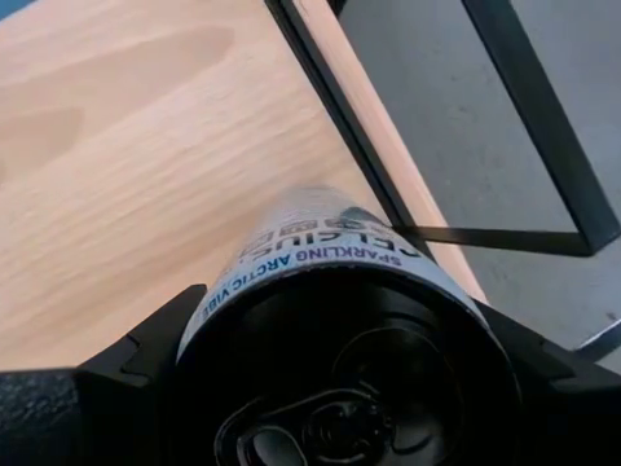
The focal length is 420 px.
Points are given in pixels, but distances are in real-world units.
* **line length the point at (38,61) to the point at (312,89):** 14.3cm.
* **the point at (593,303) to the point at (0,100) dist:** 130.2cm.
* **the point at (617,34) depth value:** 112.0cm.
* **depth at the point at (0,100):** 20.1cm.
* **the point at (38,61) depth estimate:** 20.4cm.
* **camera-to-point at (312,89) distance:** 22.6cm.
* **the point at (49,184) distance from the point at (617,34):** 138.5cm.
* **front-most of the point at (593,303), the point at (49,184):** The point at (49,184).
